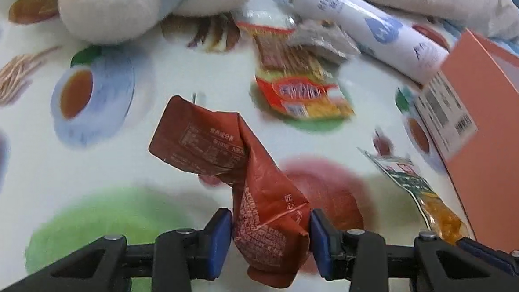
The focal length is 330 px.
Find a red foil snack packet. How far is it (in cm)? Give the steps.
Location: (199, 140)
Edge pixels: (169, 101), (300, 266)
Span in pixels = sqrt((300 - 169)^2 + (266 - 101)^2) = 211 px
Actual span: about 9.4 cm
Distance from the camera = focal length * actual span / span in pixels = 330 * 9.4 / 211 = 14.7 cm
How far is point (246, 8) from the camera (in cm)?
36.9
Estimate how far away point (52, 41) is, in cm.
24.4
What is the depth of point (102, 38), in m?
0.235
